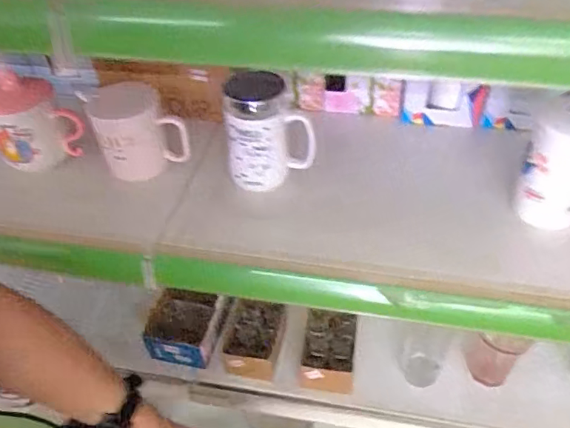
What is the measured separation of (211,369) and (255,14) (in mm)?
580

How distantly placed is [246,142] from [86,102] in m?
0.215

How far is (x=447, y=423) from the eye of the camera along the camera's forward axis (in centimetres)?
71.7

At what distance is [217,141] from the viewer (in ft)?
2.436

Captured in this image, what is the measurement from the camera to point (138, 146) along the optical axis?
637mm

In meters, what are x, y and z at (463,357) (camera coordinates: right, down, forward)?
(0.253, 0.204, 0.732)

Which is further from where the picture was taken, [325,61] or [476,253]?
[476,253]

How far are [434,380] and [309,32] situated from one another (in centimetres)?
56.9

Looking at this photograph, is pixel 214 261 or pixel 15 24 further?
pixel 214 261

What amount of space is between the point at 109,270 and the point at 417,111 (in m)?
0.462

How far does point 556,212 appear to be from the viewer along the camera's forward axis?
1.832 feet

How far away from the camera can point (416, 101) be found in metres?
0.707

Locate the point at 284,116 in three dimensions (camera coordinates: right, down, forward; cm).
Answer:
(0.0, -11.0, 58.2)

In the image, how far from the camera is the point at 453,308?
52.3 centimetres

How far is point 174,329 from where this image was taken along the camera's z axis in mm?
849

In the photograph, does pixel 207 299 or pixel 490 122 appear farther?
pixel 207 299

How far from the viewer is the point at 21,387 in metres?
0.497

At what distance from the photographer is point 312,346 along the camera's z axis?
30.91 inches

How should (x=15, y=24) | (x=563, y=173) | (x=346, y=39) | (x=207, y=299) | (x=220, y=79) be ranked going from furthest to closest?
(x=207, y=299)
(x=220, y=79)
(x=563, y=173)
(x=15, y=24)
(x=346, y=39)

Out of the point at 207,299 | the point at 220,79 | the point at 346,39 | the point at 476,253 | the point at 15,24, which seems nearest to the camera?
the point at 346,39

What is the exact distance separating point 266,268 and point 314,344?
279 mm

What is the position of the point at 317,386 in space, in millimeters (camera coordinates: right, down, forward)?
(47, 251, 752)

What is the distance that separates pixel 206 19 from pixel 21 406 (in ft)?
3.238
